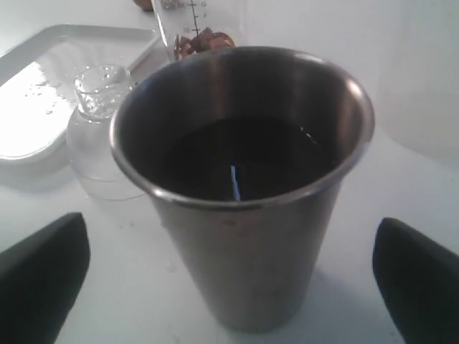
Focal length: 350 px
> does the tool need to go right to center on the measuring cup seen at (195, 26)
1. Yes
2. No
2. No
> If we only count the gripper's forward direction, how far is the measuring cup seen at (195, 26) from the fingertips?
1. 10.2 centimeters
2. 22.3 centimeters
2. 22.3 centimeters
